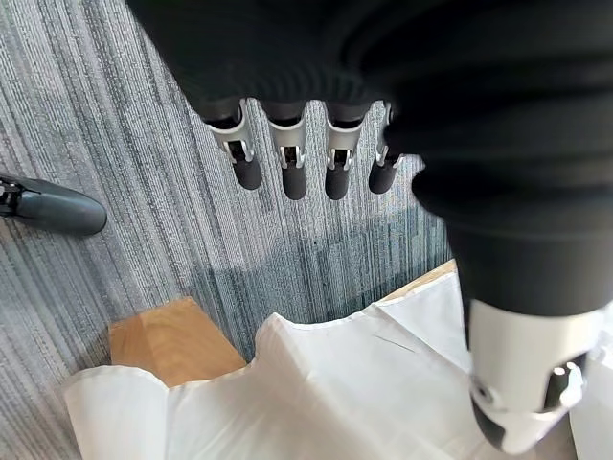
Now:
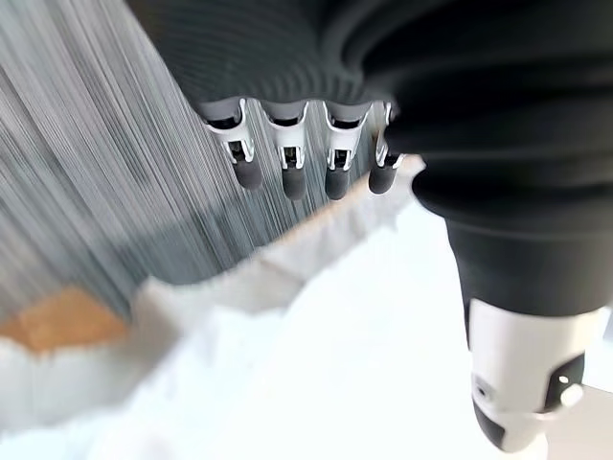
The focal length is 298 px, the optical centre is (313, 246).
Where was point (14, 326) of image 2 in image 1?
[123, 330]
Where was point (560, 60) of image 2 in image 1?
on the gripper
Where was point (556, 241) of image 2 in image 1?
on the gripper
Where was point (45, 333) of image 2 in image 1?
[150, 348]
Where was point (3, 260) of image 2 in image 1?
[131, 267]
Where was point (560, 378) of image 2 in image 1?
on the gripper
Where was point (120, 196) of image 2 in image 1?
[236, 229]
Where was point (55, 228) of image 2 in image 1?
[178, 247]
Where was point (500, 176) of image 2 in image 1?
on the gripper
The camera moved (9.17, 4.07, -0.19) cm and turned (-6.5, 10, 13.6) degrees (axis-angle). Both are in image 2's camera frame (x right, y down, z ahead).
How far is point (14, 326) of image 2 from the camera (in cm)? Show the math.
In image 1: (123, 330)
Lens distortion: small
Corrected for the turn = (123, 330) rotated by (6.5, -10, -13.6) degrees = (75, 356)
Parallax in x = 75 - 14 = 61 px
Pixels from centre = 75 - 313 = -238 px
Depth = (focal length × move right - pixels from centre × move ahead) / parallax = (298 × 9.17 - (-238) × (-0.19)) / 61 = (2732.66 - 45.22) / 61 = 2687.44 / 61 = 44.1 cm
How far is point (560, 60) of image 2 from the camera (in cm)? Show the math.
In image 1: it moves with the camera, so can't triangulate
Estimated depth ≈ 4.1 cm
